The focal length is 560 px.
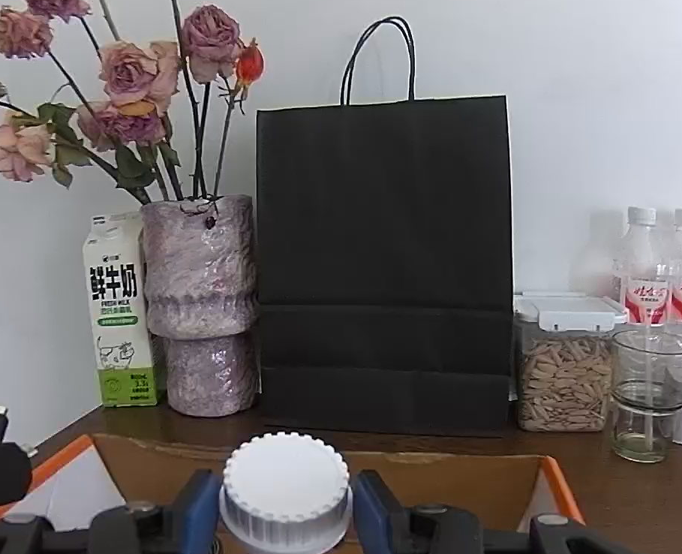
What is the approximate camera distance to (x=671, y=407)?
1.468ft

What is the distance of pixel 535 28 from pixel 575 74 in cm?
6.7

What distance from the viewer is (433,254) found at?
51.9cm

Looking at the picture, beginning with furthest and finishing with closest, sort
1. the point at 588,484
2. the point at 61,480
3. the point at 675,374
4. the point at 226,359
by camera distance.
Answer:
the point at 226,359 → the point at 675,374 → the point at 588,484 → the point at 61,480

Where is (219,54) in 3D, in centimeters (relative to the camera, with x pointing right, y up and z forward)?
(-10.4, 20.4, 46.9)

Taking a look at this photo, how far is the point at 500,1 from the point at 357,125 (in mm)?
241

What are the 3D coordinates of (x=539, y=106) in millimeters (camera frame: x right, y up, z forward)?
(223, 194, 579)

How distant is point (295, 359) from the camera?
55.9cm

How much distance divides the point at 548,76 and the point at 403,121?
0.197 meters

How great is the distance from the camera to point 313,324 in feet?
1.812

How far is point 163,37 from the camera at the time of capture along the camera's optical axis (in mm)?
648

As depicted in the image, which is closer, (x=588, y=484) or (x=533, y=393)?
(x=588, y=484)

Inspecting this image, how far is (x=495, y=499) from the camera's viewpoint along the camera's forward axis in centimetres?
33.3

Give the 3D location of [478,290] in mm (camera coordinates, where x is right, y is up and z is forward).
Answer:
(128, -11, 509)

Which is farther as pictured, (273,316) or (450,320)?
(273,316)

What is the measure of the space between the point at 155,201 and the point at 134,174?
0.039 m

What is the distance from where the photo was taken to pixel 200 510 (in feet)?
0.342

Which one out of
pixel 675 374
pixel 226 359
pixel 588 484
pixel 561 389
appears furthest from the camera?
pixel 226 359

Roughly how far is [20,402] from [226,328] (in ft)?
1.556

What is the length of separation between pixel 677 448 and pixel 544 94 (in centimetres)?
39.6

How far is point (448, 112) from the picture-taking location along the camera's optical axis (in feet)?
1.649

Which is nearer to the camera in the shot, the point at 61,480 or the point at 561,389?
the point at 61,480

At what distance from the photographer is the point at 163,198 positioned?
0.610m
